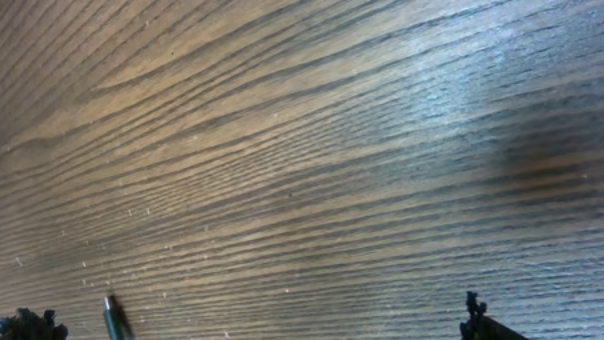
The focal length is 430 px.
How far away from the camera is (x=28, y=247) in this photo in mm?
257

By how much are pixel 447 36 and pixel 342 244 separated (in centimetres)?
8.2

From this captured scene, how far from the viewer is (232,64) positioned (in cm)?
17.7

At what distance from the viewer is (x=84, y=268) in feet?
0.775

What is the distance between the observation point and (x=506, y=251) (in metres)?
0.146

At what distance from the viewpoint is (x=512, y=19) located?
136mm

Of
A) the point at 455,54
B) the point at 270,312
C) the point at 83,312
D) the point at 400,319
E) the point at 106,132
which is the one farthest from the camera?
the point at 83,312

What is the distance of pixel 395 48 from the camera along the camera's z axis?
150 mm

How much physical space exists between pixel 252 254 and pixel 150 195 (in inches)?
2.42

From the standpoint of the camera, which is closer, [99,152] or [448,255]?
[448,255]

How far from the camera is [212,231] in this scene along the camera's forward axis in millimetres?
194

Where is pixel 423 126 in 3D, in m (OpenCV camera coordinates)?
(0.040, -0.015, 0.151)

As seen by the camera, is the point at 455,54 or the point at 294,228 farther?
the point at 294,228

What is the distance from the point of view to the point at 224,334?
20.0 centimetres

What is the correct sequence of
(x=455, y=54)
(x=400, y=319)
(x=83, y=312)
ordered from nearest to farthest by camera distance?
(x=455, y=54)
(x=400, y=319)
(x=83, y=312)

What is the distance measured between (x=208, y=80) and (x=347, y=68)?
61 millimetres

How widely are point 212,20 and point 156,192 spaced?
8.4 cm

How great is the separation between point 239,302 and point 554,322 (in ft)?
0.394

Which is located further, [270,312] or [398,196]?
[270,312]

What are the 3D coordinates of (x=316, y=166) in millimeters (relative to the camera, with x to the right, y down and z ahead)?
(5, -1, 168)

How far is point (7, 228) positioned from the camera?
26.4 cm

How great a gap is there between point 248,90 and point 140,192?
0.080 m

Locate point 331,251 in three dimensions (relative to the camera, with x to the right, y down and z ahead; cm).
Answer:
(1.1, 3.2, 17.1)
